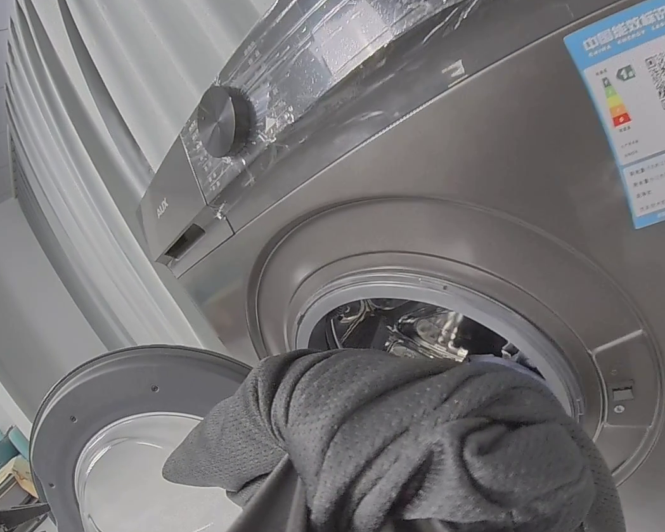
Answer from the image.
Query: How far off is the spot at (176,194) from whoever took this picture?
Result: That's 35 cm.
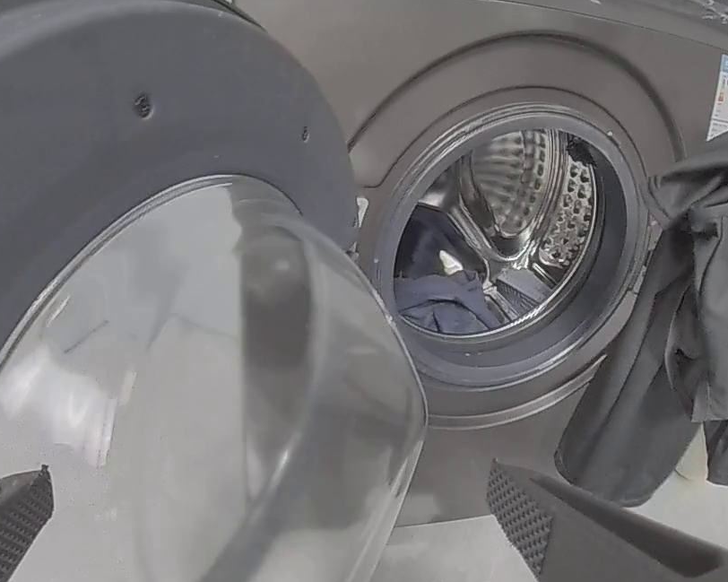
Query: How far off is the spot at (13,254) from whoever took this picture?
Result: That's 11 cm.
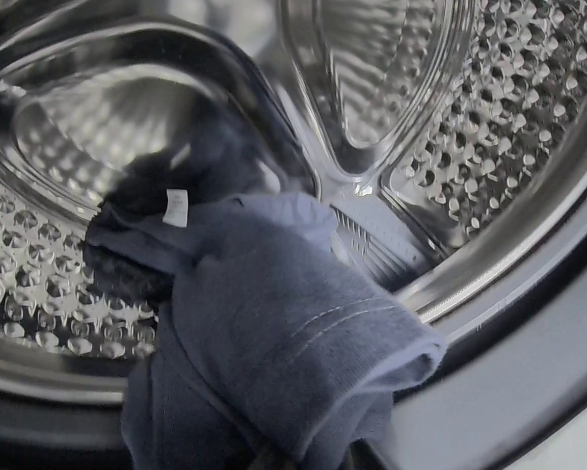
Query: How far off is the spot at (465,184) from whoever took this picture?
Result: That's 24 cm.
